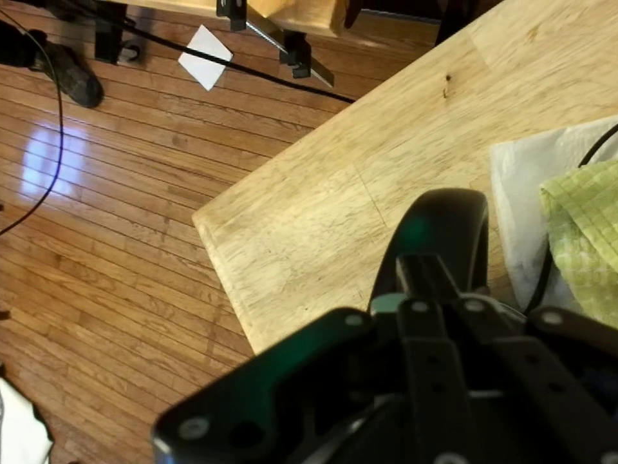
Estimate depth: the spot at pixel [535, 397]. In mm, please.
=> About 83 mm from the camera.
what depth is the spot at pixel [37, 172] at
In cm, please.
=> It's 195.1 cm away.
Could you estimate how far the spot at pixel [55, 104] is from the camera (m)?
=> About 1.888 m from the camera.
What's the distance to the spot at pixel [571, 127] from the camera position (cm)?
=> The spot at pixel [571, 127] sits about 31.8 cm away.
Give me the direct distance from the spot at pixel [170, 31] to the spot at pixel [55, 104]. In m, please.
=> 0.608 m or so.
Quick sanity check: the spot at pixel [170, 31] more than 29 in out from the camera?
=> Yes.
